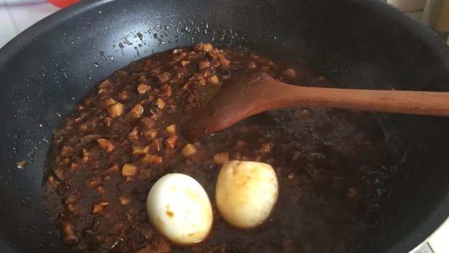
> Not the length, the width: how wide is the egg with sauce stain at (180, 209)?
Approximately 42 millimetres.
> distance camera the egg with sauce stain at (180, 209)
About 364 millimetres.
